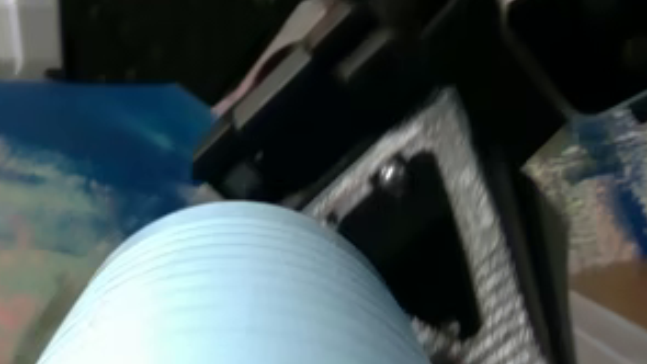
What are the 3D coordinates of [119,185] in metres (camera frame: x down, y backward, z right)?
(0.004, -0.871, -0.256)

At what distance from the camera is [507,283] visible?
0.461 feet

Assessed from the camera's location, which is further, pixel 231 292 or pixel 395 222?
pixel 395 222

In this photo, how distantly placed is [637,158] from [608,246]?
11.2 cm

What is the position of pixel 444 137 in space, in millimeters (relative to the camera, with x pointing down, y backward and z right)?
(-10, -171, 27)

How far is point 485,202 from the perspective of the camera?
0.15 m

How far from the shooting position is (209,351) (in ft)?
0.22

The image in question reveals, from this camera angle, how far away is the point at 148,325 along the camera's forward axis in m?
0.07

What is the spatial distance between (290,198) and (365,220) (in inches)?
1.05

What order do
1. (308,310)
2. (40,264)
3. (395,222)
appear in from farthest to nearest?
(40,264), (395,222), (308,310)

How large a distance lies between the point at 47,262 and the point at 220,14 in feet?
2.38

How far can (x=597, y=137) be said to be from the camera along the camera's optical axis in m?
0.92

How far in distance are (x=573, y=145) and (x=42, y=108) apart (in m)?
0.65

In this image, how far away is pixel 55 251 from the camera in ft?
2.88

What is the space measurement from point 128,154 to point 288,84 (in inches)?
28.32

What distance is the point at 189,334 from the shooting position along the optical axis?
70mm

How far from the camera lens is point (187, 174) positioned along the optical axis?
0.88 m

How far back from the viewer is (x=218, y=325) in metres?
0.07

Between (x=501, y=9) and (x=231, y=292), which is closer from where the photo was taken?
(x=231, y=292)

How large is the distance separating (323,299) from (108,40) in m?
0.20

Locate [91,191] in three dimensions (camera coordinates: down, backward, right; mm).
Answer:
(12, -869, -292)

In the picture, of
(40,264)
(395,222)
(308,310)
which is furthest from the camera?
(40,264)
